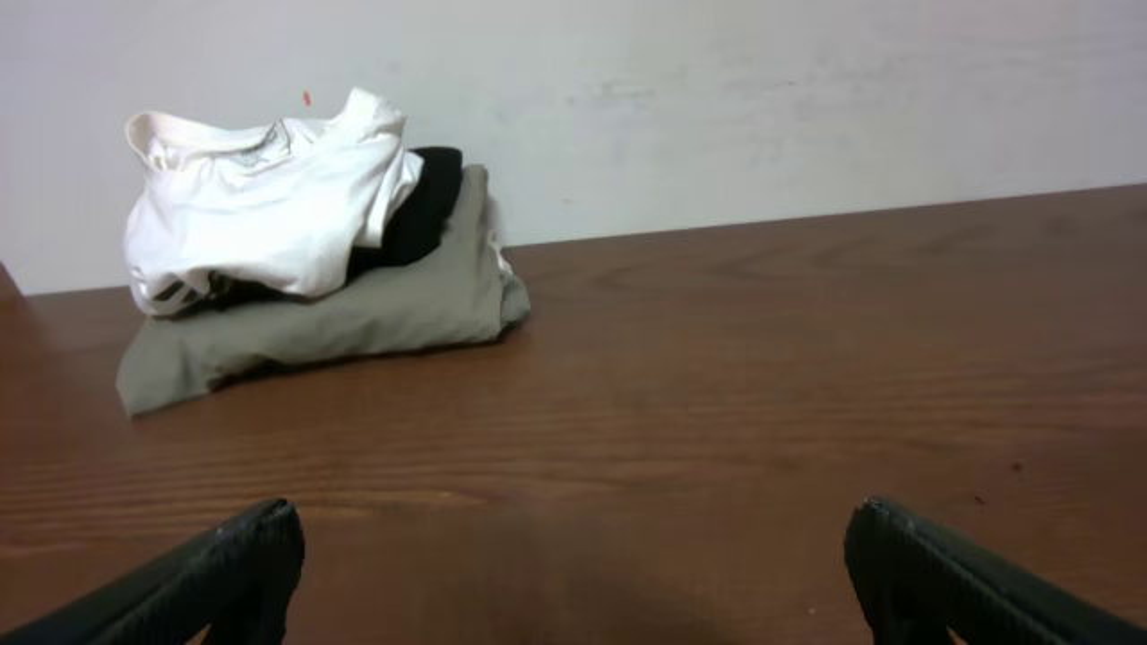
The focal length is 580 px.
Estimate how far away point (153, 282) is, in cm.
37.9
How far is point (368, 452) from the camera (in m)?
0.363
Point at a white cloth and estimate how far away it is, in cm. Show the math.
Location: (269, 196)
Opposite edges: (129, 217), (414, 183)
Size in the image = sqrt((414 - 129)^2 + (217 - 183)^2) = 287 px
Actual size: about 19.7 cm
Depth = focal length * actual size / size in the image = 580 * 19.7 / 287 = 39.8 cm
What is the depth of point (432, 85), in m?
0.538
